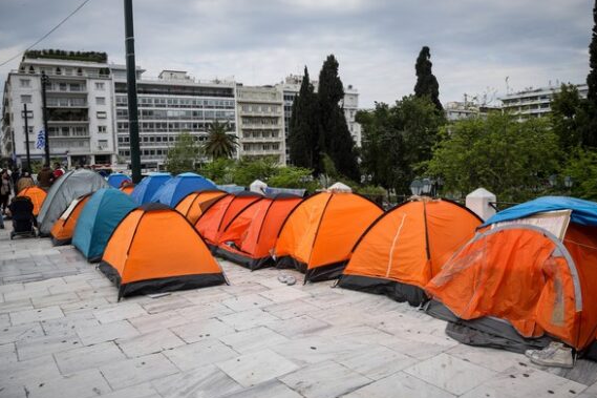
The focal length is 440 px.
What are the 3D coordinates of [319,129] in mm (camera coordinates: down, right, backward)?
(-6013, 1823, -38340)

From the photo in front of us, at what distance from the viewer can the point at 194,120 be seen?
70838 millimetres

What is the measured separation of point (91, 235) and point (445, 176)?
10307 millimetres

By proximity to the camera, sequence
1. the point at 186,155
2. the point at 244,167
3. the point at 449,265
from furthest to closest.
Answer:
the point at 186,155 > the point at 244,167 > the point at 449,265

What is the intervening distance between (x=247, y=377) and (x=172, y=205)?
10173 mm

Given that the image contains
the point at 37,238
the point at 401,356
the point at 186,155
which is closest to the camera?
the point at 401,356

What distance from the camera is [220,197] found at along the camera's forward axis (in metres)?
10.5

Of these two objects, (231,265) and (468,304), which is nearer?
(468,304)

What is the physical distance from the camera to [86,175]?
13.7 metres

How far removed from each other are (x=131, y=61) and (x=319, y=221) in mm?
7976

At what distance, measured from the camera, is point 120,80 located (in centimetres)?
6632

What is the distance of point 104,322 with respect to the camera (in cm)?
599

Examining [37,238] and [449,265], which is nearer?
[449,265]

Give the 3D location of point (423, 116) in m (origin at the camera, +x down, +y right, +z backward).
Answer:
(-5.61, 8.45, -29.84)

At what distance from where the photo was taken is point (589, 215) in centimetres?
471

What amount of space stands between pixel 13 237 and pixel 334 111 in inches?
1129

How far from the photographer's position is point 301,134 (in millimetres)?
38145

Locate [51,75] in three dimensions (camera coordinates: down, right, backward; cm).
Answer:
(-1682, -3347, -6017)

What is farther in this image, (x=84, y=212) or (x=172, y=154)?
(x=172, y=154)

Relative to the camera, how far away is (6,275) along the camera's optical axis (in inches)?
342

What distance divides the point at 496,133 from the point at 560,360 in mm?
9080

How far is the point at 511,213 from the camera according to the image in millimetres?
5284

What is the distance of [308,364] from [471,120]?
36.1 feet
